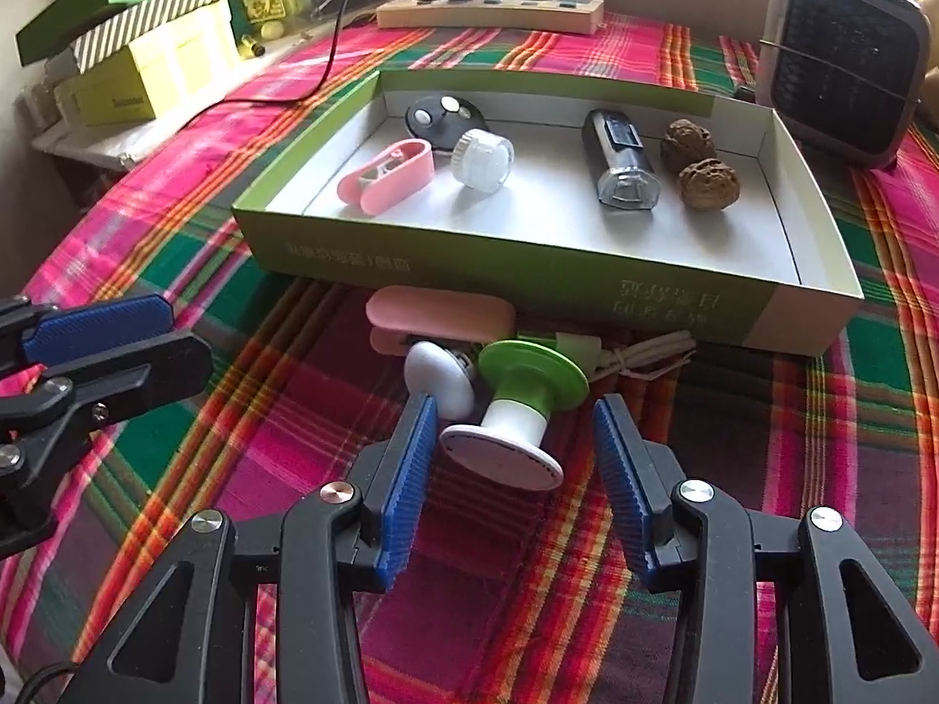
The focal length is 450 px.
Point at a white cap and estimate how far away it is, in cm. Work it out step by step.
Location: (484, 156)
Edge pixels: (472, 188), (491, 133)
Size in pixels = √((491 - 472)² + (188 - 133)²) = 58 px
Real size ≈ 2.7 cm
Depth = focal length × real size / size in pixels = 450 × 2.7 / 58 = 20.9 cm
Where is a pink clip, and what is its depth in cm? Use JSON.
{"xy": [398, 173], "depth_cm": 19.8}
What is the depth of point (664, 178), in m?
0.218
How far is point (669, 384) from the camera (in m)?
0.144
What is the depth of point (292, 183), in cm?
19.1
